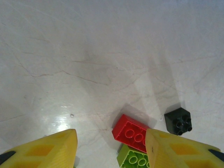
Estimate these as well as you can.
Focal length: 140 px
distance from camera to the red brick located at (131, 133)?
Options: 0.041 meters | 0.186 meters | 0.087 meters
0.186 meters
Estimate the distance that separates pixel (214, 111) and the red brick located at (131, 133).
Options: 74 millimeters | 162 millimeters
162 millimeters
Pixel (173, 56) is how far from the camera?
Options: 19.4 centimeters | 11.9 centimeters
19.4 centimeters
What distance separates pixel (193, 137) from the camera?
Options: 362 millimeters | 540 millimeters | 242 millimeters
242 millimeters
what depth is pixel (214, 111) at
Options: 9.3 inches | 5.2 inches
9.3 inches
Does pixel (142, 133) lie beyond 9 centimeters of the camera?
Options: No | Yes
Yes
